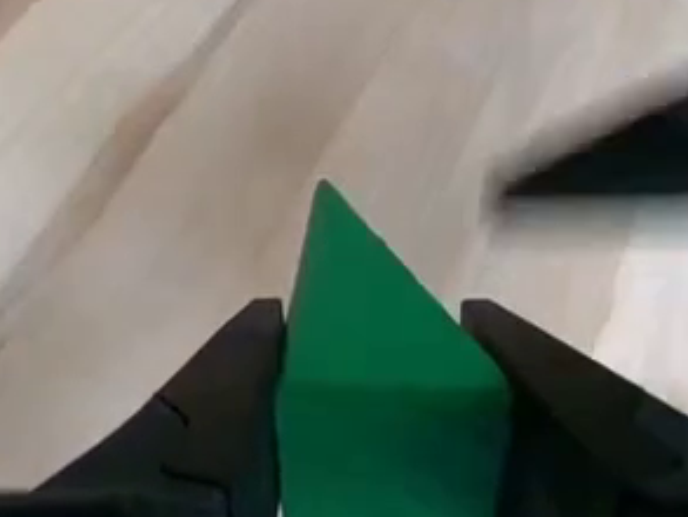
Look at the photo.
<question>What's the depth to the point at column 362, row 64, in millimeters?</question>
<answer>about 262 millimeters</answer>
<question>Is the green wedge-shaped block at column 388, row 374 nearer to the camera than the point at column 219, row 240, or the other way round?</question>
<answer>the green wedge-shaped block at column 388, row 374</answer>
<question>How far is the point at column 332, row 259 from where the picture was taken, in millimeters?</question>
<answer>about 106 millimeters</answer>
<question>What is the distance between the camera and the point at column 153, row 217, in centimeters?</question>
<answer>about 21.0 centimeters</answer>
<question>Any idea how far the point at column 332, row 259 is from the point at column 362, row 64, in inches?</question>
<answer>about 6.7 inches</answer>
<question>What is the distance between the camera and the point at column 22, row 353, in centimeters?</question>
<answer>about 18.5 centimeters</answer>
